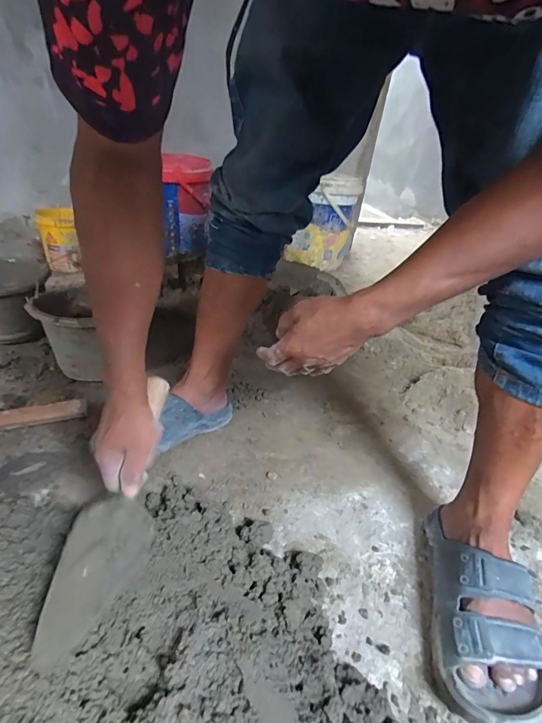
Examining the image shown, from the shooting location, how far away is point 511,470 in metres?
0.448

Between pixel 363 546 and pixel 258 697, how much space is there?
9.88 inches

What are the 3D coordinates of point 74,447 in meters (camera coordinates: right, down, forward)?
(-0.335, 0.148, 0.607)

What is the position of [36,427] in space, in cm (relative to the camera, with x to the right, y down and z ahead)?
(-41.5, 11.8, 62.8)

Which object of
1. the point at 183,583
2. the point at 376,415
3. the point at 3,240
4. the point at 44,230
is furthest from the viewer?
the point at 3,240

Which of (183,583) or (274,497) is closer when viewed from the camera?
(183,583)

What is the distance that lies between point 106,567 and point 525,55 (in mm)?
632

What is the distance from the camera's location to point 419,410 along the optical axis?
0.824 metres

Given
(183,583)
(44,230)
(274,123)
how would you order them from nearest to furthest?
(183,583)
(274,123)
(44,230)

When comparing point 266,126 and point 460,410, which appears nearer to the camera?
point 266,126

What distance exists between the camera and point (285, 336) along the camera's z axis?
41.6 cm

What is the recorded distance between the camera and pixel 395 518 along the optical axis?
57.2 cm

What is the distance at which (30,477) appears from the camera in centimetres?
54.4

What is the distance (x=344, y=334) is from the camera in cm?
38.7

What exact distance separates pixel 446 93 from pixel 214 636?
0.667 m

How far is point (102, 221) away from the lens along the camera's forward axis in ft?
1.091

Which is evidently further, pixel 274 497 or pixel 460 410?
pixel 460 410

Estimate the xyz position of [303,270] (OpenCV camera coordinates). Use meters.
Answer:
(0.109, -0.316, 1.336)

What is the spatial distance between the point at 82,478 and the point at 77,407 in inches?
6.02

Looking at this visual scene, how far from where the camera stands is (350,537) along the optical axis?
0.532 meters

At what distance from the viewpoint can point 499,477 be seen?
453mm

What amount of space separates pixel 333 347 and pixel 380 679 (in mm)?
359

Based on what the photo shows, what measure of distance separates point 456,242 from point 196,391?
0.448 meters
